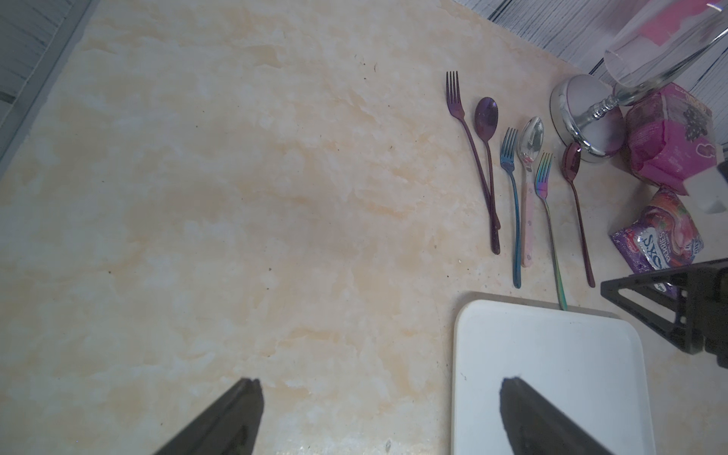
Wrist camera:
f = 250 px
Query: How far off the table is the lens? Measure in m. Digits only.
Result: 0.255
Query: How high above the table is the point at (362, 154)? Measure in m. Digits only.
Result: 0.000
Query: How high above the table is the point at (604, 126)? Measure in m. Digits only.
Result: 0.021
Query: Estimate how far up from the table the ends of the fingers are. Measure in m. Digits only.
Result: 0.156
